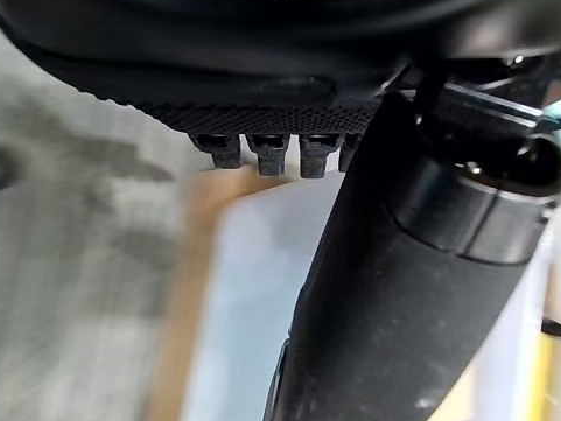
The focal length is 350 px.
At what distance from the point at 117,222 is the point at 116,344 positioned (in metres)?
0.192

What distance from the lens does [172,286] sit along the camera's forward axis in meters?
0.615

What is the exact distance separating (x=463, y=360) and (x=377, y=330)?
0.062 ft

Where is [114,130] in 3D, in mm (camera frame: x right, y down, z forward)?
(-257, -126, 565)

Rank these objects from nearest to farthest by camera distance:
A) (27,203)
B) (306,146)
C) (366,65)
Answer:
(366,65), (306,146), (27,203)

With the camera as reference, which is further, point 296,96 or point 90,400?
point 90,400

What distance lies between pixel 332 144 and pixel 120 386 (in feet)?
2.001

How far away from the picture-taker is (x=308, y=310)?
7.4 centimetres

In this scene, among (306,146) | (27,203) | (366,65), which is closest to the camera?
(366,65)

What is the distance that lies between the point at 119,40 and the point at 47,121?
56.5 centimetres

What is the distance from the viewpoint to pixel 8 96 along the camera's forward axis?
499mm

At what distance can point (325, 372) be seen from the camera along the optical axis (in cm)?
7.3

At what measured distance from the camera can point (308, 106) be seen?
0.069m

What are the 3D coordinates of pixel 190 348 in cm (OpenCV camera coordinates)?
(-15.4, 23.8, 62.8)

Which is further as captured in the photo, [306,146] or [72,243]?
[72,243]

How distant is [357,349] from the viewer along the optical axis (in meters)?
0.070

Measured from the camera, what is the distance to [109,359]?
0.572 meters

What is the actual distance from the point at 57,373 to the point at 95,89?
61.3 centimetres

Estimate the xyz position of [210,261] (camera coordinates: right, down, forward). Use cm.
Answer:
(-12.5, 9.2, 64.3)

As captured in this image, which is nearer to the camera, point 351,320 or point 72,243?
point 351,320

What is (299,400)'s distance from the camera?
77mm

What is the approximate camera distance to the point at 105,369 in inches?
22.48
